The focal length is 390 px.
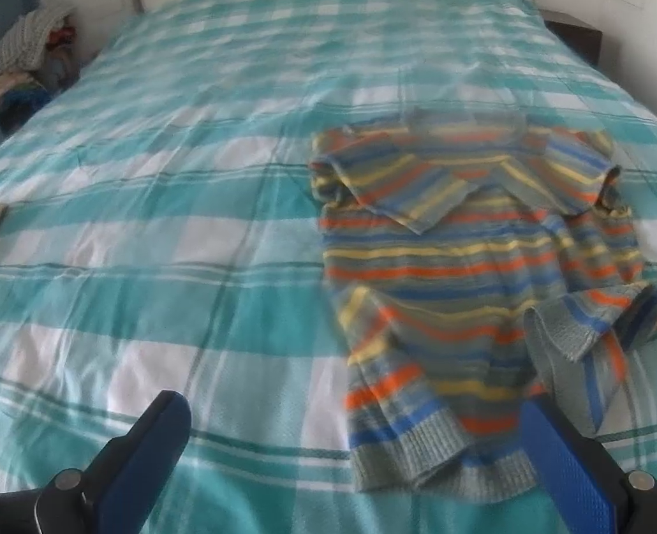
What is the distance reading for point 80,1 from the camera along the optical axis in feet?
4.936

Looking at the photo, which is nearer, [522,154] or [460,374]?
[460,374]

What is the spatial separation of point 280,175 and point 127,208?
0.691 ft

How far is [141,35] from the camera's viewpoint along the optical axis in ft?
4.451

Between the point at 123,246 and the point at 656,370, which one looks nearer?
the point at 656,370

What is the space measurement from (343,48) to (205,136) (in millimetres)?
535

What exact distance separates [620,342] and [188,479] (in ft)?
1.128

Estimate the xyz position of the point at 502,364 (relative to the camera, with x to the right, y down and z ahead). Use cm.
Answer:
(12.2, 6.8, 25.1)

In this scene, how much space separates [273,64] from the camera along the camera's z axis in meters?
0.855

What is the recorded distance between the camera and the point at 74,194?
53.2 centimetres

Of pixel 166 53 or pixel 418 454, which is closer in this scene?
pixel 418 454

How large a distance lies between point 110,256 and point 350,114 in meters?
0.392

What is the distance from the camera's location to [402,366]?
235mm

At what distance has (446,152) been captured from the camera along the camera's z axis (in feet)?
1.526

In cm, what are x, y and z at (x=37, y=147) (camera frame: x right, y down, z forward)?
(-75.6, -31.6, 78.2)

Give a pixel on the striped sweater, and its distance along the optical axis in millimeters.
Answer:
(472,268), 332 millimeters

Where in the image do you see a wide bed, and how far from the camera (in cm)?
(241, 217), 42.9 cm

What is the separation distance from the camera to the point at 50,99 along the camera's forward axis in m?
1.613

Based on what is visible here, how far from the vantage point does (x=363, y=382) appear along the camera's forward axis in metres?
0.240
